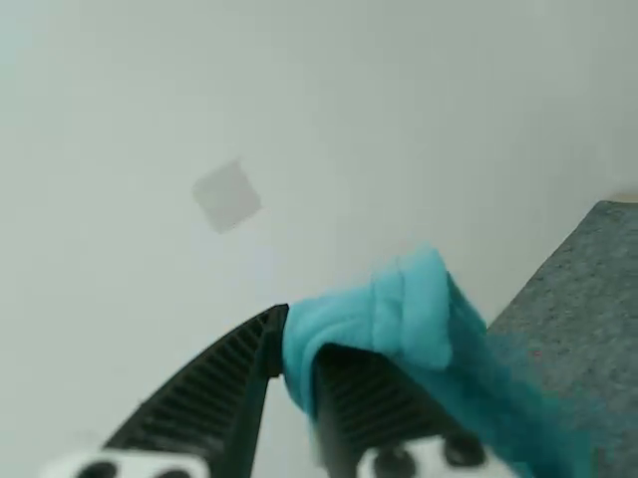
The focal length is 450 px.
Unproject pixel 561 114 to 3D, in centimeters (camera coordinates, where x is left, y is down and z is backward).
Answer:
(-36.4, -18.9, -67.5)

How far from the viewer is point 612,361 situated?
48.4cm

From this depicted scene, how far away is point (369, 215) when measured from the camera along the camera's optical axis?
1.890 ft

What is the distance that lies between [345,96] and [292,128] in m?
0.079

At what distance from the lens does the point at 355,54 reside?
1.790ft

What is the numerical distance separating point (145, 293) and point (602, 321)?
530 millimetres

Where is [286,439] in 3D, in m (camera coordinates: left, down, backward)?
(0.036, 0.229, -0.518)

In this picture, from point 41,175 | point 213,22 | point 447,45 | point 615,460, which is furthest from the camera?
point 447,45

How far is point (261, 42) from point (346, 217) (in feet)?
0.739

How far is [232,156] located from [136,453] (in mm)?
457

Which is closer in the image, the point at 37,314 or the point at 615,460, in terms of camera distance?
the point at 615,460

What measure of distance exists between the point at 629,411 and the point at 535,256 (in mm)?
287

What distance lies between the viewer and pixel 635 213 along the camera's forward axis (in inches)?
25.80

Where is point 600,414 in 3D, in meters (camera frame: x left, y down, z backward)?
(-0.280, 0.173, -0.446)

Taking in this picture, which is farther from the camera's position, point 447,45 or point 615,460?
point 447,45

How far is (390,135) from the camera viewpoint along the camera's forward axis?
0.574m

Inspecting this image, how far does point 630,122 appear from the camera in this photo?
63.1 centimetres

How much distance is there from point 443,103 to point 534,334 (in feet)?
1.056

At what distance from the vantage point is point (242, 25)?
1.634ft

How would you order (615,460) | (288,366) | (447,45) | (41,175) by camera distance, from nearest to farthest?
(288,366) < (615,460) < (41,175) < (447,45)

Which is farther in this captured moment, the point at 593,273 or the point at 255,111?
the point at 593,273

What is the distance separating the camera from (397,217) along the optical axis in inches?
23.22

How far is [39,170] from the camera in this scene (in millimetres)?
445
